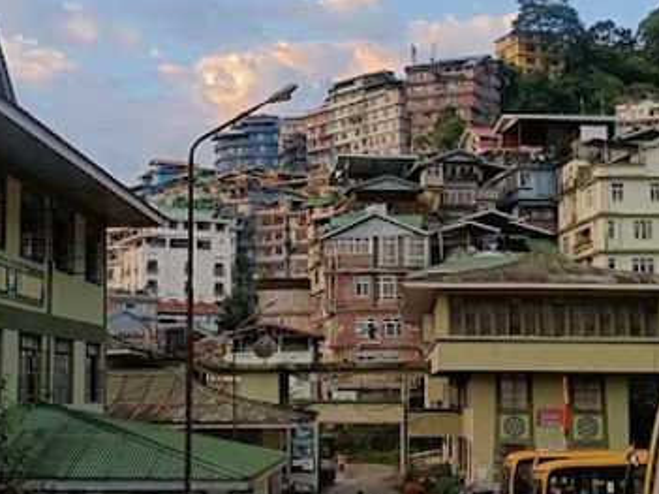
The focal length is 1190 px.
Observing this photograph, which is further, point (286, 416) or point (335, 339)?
point (335, 339)

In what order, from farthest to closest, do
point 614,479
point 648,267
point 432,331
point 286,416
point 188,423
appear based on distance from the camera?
point 648,267 → point 432,331 → point 286,416 → point 614,479 → point 188,423

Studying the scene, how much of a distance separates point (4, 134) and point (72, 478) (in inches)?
218

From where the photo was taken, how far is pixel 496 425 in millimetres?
45878

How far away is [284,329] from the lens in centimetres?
6705

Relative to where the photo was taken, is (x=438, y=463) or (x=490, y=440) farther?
(x=438, y=463)

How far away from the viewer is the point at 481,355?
45.4 m

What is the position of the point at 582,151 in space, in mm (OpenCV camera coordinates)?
(16043, -6054, 75899)

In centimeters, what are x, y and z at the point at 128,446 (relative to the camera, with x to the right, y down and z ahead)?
(-334, 331, 1957)

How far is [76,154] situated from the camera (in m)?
20.7

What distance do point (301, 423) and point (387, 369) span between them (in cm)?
1013

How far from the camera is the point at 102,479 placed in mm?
18274

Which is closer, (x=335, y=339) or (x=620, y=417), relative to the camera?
(x=620, y=417)

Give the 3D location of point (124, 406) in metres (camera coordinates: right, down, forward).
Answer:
(-7.51, 5.85, 43.16)

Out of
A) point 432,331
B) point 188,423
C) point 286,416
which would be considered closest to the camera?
point 188,423

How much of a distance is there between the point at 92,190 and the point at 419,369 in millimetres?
30786

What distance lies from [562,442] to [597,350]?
3794mm

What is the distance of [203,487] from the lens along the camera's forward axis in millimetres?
18975

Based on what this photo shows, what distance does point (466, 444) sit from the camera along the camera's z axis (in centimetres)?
4905

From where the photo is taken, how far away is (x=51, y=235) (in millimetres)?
23452

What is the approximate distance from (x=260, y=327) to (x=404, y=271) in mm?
11374

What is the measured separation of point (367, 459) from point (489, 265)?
2582cm

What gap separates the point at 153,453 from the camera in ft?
63.2
